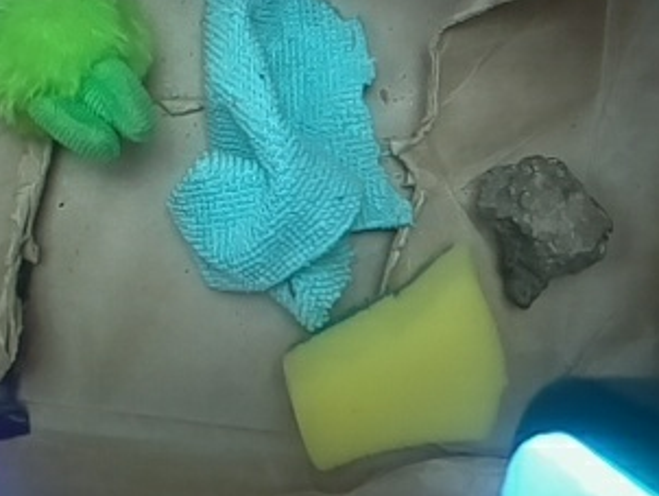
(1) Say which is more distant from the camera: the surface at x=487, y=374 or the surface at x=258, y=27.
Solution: The surface at x=487, y=374 is deeper.
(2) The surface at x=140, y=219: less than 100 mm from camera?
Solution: No
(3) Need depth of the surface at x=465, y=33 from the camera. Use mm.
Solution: 205 mm, roughly.
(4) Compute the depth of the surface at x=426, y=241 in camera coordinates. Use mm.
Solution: Its depth is about 213 mm.
